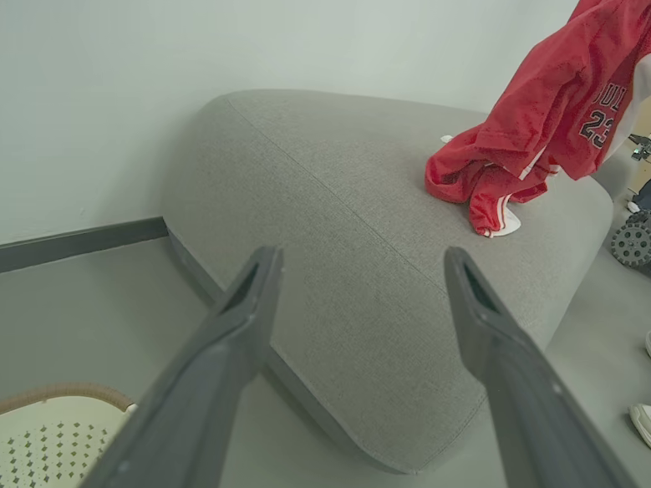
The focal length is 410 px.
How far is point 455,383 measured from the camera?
40.3 cm

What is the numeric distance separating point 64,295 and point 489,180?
0.614 metres

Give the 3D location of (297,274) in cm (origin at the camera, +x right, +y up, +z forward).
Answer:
(-3.1, -3.7, 48.9)

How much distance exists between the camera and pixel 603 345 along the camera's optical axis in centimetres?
100.8

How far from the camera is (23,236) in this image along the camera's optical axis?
0.597 meters

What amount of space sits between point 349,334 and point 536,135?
0.293m

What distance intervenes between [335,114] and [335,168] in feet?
0.470

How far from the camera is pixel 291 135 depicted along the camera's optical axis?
0.521 m

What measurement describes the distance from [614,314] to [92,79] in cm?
141.3

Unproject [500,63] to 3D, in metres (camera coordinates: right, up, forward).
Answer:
(0.541, 0.555, 1.186)

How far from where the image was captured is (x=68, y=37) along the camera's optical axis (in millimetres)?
462

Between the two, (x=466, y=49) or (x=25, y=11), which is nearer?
(x=25, y=11)

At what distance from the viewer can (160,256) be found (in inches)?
29.01

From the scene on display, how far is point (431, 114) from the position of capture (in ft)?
2.630

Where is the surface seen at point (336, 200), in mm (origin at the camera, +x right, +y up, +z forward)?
(15, 50, 467)

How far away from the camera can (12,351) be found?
0.528 metres

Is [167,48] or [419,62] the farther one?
[419,62]

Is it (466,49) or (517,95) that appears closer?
(517,95)

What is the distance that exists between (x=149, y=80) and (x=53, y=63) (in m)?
0.113

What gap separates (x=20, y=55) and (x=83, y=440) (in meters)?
0.409

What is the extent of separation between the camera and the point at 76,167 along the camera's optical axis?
57.6cm

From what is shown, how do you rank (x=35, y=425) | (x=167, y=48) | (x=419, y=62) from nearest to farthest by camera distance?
(x=35, y=425), (x=167, y=48), (x=419, y=62)

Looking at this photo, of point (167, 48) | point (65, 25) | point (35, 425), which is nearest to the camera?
point (35, 425)
